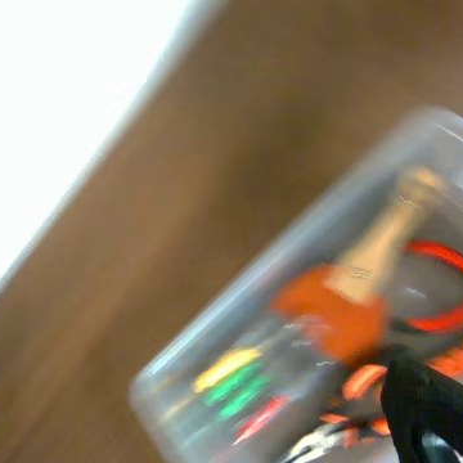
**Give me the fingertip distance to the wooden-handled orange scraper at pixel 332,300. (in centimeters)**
33 centimeters.

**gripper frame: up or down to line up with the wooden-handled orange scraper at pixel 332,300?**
Down.

